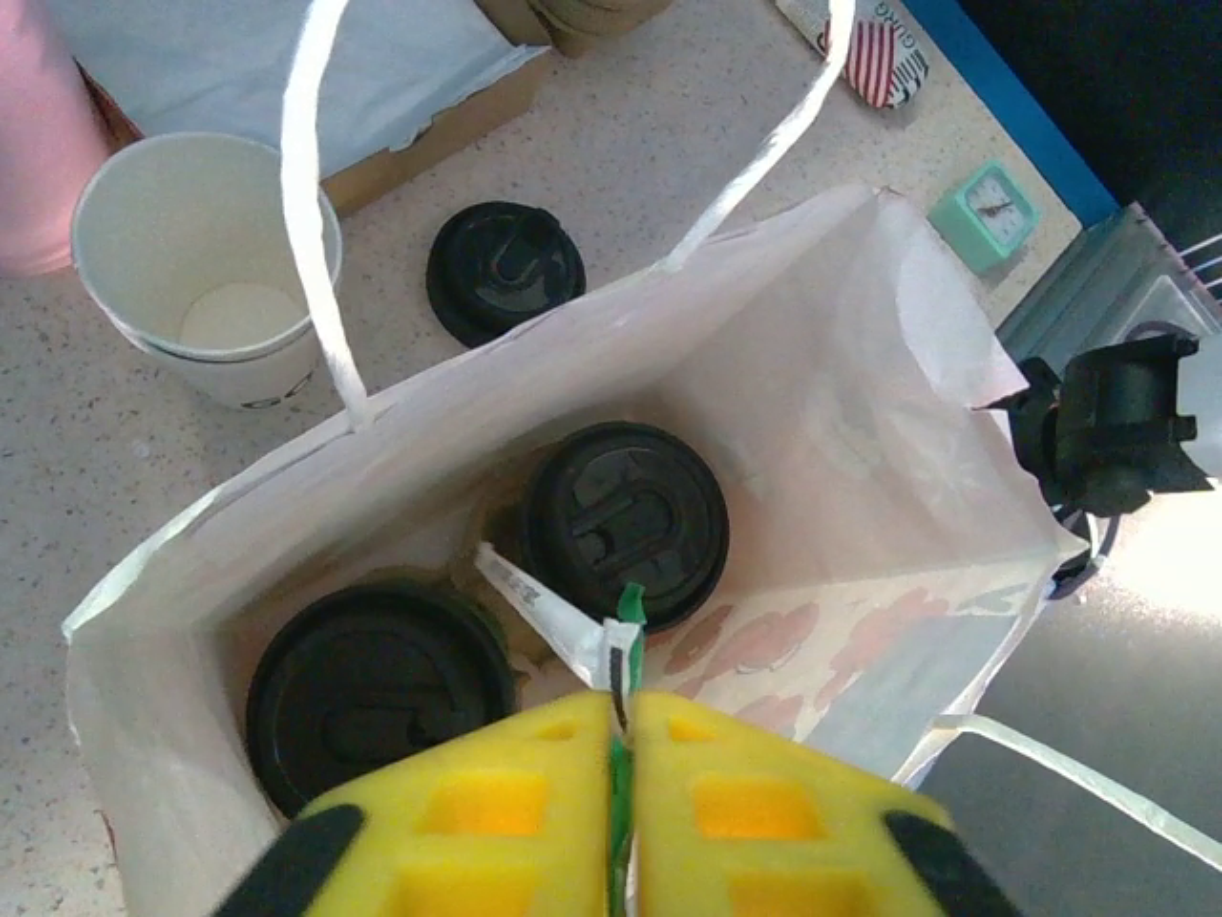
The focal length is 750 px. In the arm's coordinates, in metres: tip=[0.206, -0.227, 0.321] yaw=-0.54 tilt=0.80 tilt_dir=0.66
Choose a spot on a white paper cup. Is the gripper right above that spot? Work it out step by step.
White paper cup: at (201, 270)
Going straight down, the gripper lands at: (449, 681)
Gap right in the image ≈ -0.112 m
Gap up in the image ≈ 0.177 m
Image right, in the arm's axes = (cos(yaw), sin(yaw)) = (cos(-0.54), sin(-0.54)) = (0.858, -0.514)
Image up, in the arm's axes = (-sin(yaw), cos(yaw)) = (0.514, 0.858)
Move = gap right * image right + gap up * image up = -0.112 * (0.858, -0.514) + 0.177 * (0.514, 0.858) = (-0.005, 0.209) m
New position = tip + move = (0.206, -0.227) + (-0.005, 0.209) = (0.201, -0.018) m
Length of the move = sqrt((-0.005)^2 + 0.209^2) = 0.209 m
Lined up (within 0.02 m)? 0.209 >= 0.02, so no
